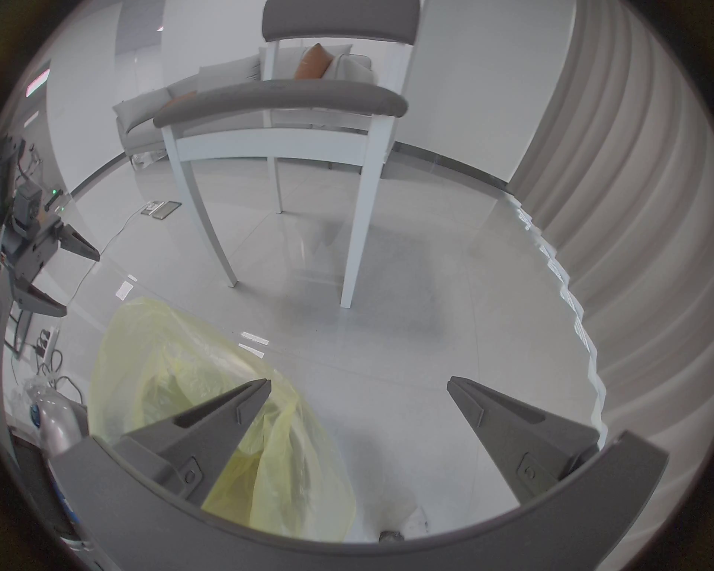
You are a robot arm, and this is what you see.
Pixel [384, 267] appears at a camera distance of 60.7 cm.
Pixel [359, 335] sits 46.3 cm from the camera.
In this image, the depth of pixel [518, 192] is roughly 123.5 cm.
Pixel [423, 205] lies at roughly 91.1 cm from the camera.
The distance between the lens and pixel [286, 149] is 21.5 cm.
Between pixel [295, 199] and pixel [365, 143], the nearer to the camera turns out to be pixel [365, 143].
The 3D distance between pixel [423, 205] and pixel [384, 267] comes to 53.2 cm.
The vector from pixel [365, 143] to pixel [286, 149] has a length of 10.4 cm.
